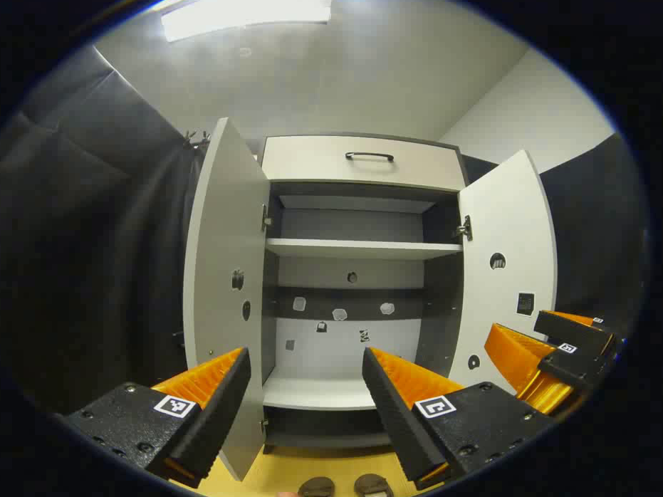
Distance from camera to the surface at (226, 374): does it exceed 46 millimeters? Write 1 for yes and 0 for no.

1

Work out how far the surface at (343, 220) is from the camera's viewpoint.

739 millimeters.

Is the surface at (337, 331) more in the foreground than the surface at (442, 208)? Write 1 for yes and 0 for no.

0

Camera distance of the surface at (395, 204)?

644 millimeters.

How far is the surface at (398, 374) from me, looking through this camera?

107 millimeters.

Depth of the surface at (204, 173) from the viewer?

244 millimeters.

